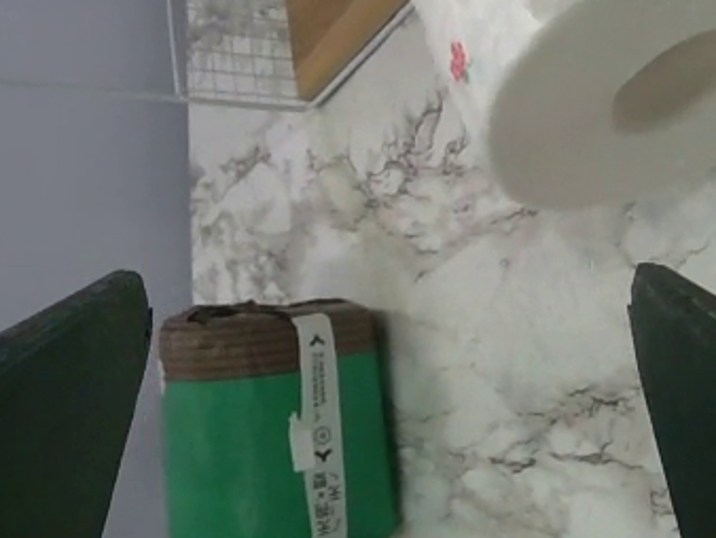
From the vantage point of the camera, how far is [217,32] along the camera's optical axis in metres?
0.66

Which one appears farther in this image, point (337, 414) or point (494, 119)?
point (337, 414)

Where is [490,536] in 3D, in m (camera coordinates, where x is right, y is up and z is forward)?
(0.057, -0.113, 0.364)

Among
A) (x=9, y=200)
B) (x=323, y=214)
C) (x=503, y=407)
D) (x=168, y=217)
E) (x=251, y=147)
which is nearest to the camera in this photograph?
(x=503, y=407)

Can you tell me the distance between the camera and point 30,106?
72.1cm

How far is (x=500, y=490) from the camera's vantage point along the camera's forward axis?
0.36 m

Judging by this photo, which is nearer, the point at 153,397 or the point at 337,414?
the point at 337,414

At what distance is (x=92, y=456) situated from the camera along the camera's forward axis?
12.8 cm

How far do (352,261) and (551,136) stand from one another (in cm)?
27.4

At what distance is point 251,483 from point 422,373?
0.09 m

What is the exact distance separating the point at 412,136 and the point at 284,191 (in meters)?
0.16

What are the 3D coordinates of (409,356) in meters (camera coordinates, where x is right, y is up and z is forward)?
(0.026, -0.042, 0.416)

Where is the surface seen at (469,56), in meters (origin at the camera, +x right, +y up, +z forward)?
(0.025, 0.049, 0.186)

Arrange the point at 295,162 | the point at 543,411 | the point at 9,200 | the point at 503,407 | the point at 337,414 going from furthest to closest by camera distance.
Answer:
the point at 9,200 > the point at 295,162 > the point at 337,414 > the point at 503,407 > the point at 543,411

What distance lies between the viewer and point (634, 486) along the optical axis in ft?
0.94

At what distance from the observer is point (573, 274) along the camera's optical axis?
1.010 ft

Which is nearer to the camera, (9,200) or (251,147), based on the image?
(251,147)

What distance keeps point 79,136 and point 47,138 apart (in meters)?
0.03

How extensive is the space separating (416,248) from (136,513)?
18.98 inches

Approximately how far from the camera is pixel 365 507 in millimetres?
404

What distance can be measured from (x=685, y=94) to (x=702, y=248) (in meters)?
0.07

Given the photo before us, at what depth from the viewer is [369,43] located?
0.43 m

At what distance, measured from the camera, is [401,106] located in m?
0.41
